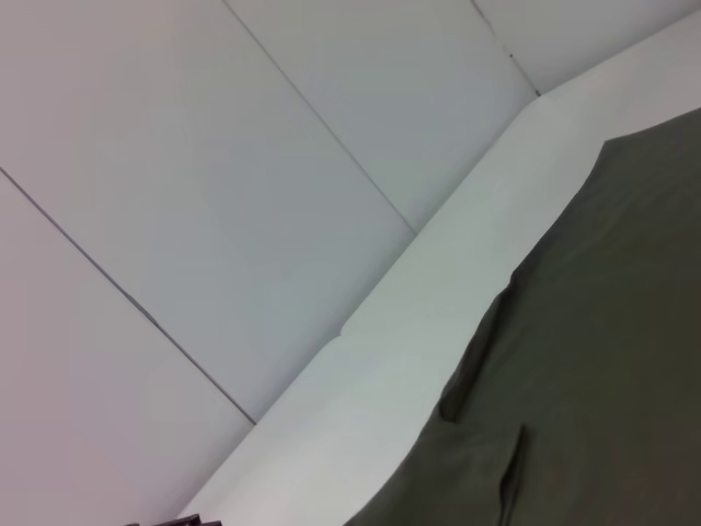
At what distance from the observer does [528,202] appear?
0.794 metres

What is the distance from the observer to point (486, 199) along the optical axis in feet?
3.028

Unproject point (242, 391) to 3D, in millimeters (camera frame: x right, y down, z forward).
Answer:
(-151, 166, 885)

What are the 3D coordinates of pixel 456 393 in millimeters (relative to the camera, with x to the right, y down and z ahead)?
(81, 103, 541)

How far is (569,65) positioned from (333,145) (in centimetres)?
43.5

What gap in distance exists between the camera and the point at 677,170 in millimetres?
579

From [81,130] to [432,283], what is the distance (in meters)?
0.464

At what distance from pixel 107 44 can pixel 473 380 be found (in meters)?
0.619

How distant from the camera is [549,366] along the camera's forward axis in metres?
0.482

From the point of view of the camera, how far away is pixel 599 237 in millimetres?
586

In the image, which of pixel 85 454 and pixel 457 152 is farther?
pixel 457 152

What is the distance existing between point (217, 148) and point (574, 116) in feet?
1.633

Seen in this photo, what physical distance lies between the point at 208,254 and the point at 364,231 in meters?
0.245

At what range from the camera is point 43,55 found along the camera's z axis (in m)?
0.794

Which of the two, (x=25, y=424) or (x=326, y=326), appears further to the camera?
(x=326, y=326)

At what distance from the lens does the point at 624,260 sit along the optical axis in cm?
52.4

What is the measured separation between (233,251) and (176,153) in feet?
0.480

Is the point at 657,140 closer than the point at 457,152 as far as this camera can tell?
Yes

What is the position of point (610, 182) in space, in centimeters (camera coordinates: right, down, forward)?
(25.2, -8.4, 66.2)

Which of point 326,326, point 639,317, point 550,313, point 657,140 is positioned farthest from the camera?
point 326,326

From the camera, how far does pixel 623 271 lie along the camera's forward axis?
511 millimetres

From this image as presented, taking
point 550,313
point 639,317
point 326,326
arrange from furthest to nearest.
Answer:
point 326,326 > point 550,313 > point 639,317

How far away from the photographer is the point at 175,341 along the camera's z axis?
84.7 cm
